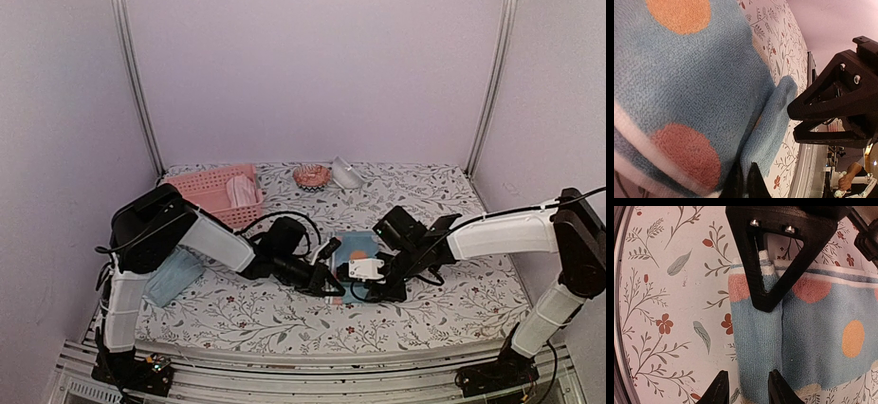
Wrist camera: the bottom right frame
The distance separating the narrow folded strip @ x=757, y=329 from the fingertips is 4 centimeters.
